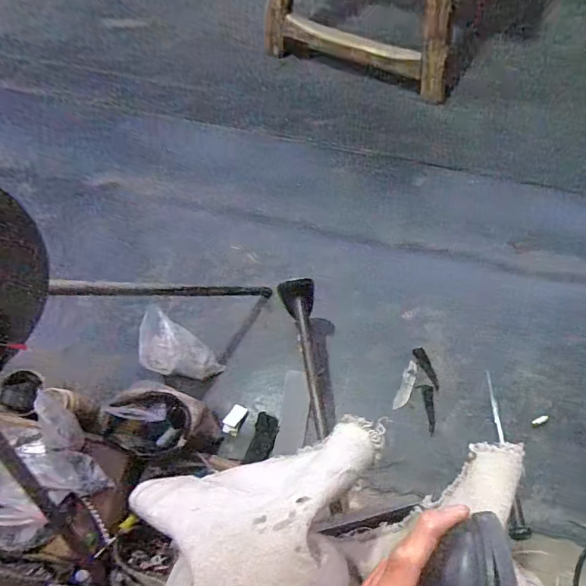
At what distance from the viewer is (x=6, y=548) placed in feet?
1.922

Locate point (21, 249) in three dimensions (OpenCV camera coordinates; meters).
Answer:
(-0.260, -0.032, 0.519)

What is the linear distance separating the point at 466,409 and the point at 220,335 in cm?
42.8

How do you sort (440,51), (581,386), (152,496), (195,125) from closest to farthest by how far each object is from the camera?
(152,496)
(581,386)
(440,51)
(195,125)

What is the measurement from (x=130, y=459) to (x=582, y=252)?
32.34 inches

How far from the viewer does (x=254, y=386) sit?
737 millimetres

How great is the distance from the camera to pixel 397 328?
77.1cm

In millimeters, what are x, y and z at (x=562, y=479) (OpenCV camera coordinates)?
(424, 291, 631)

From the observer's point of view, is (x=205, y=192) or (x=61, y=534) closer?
(x=61, y=534)

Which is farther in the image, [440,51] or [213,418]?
[440,51]

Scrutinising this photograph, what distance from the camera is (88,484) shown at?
0.618 metres

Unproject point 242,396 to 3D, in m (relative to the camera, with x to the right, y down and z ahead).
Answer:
(-0.075, 0.170, 0.733)

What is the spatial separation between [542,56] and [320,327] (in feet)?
2.400

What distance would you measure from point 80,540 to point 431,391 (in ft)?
1.786

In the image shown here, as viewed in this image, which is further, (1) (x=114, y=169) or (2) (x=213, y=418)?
(1) (x=114, y=169)

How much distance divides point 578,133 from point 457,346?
0.620m

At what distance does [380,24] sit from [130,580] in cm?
120.2

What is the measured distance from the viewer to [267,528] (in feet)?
0.932

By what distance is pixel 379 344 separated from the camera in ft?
2.486

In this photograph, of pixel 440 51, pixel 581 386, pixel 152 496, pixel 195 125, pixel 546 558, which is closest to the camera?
pixel 152 496

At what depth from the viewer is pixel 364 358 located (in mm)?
745

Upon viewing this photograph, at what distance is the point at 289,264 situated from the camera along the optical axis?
2.912ft

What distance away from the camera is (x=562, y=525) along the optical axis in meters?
0.597
